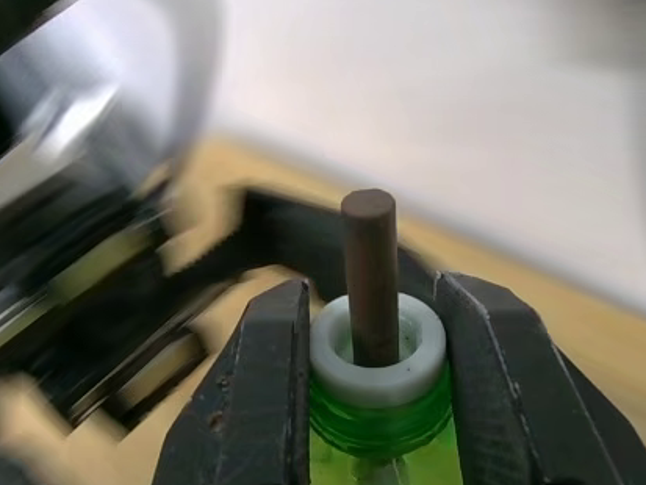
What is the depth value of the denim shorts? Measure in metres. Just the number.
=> not found
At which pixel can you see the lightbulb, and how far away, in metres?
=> can't see any lightbulb
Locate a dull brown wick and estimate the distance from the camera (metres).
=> x=369, y=268, 0.08 metres
